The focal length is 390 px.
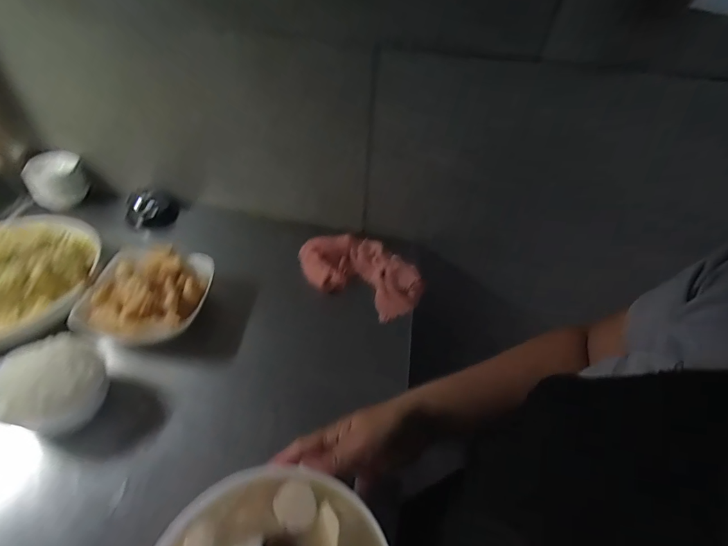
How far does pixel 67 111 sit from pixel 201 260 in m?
0.370

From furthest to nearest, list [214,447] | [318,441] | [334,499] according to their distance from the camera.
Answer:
[214,447] > [318,441] > [334,499]

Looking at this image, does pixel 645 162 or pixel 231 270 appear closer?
pixel 645 162

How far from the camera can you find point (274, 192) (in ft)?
2.435

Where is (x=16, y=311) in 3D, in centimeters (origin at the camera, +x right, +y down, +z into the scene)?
(-42.4, 4.7, 47.1)

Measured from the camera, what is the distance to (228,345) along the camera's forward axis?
524 millimetres

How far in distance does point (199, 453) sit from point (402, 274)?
36.1 centimetres

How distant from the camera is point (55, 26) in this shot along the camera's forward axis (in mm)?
556

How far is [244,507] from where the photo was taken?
0.313 metres

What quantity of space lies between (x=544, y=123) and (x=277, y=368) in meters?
0.510

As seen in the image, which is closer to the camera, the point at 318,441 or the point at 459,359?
the point at 318,441

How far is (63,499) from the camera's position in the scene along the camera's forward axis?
1.214ft

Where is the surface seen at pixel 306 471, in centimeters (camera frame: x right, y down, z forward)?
(-5.0, 17.1, 33.3)

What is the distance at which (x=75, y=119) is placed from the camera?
0.647 meters

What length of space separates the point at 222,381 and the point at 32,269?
0.933 feet

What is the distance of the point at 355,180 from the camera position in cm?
71.6

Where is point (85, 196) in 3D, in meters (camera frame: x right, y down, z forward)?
(-0.508, -0.140, 0.704)

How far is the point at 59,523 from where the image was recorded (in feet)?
1.180

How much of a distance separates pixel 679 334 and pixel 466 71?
1.369 ft

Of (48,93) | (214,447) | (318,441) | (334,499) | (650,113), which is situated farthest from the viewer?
(48,93)

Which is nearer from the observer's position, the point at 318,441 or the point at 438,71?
the point at 318,441

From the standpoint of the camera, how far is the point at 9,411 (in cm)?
37.0

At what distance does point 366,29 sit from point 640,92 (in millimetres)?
354
